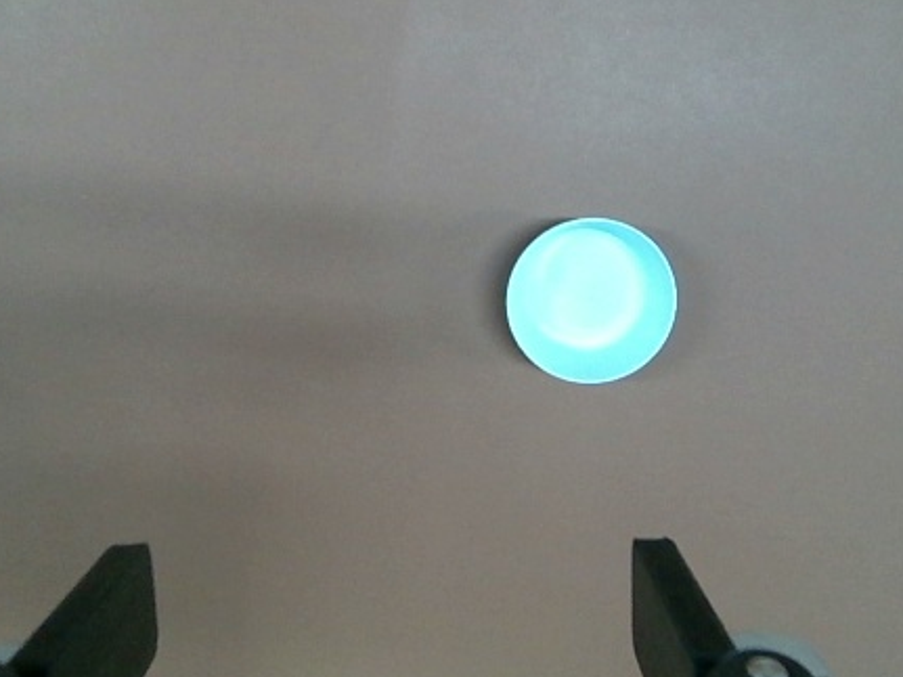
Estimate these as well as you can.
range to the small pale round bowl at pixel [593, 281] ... 59.9 cm
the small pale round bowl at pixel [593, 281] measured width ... 12.0 cm
